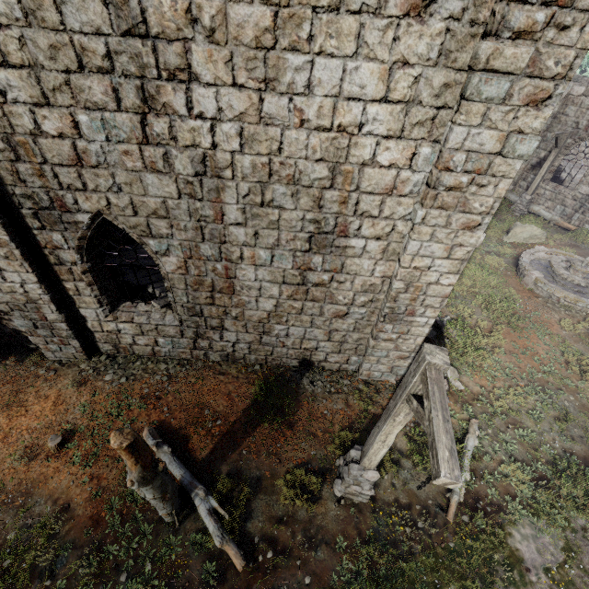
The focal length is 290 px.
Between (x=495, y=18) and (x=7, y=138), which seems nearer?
(x=495, y=18)

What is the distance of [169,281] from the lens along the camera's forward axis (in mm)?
7188

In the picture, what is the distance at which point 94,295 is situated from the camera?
7.61 m

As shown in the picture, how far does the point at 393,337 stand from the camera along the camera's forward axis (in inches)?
298

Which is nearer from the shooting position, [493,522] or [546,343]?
[493,522]

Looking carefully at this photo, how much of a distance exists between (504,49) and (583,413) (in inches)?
378

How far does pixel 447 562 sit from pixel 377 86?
866cm

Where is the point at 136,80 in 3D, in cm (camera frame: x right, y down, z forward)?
(-241, -326, 449)

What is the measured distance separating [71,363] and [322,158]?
9.28 m

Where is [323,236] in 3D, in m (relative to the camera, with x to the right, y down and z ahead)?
(0.60, -1.21, 6.11)

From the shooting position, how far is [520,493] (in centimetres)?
679

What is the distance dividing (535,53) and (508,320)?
9.50 m

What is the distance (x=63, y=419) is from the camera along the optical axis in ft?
24.8

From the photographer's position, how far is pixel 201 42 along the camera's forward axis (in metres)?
4.16

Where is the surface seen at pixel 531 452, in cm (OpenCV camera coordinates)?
(602, 401, 748)

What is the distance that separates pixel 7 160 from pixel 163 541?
7829 millimetres

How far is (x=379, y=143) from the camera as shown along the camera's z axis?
4902 mm

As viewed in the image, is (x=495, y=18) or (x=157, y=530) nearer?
(x=495, y=18)

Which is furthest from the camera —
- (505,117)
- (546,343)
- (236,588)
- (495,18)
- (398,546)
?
(546,343)

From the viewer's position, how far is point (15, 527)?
19.5 ft

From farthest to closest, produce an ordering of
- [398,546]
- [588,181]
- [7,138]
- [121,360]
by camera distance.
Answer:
[588,181]
[121,360]
[398,546]
[7,138]

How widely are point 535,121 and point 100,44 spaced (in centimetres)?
640

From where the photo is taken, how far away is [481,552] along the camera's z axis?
5.96 meters
